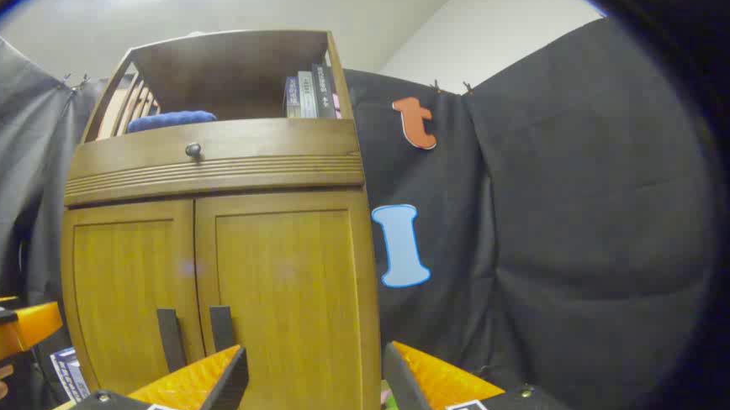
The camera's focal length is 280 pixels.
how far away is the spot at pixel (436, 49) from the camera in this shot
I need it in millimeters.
1668
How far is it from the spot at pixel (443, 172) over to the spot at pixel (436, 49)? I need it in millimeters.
1367
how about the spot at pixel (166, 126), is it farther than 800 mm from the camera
Nope.
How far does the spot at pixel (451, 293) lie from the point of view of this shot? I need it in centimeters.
87.6
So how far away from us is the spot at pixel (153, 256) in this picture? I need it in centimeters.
29.8
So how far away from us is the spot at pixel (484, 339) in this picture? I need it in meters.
0.922
